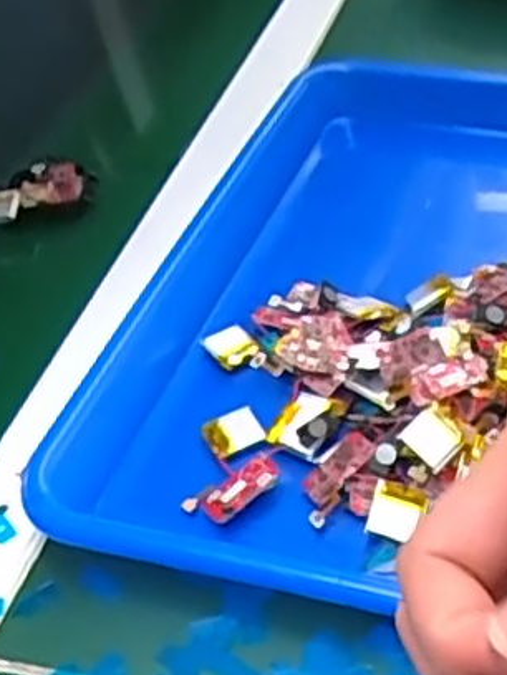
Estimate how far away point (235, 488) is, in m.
0.355
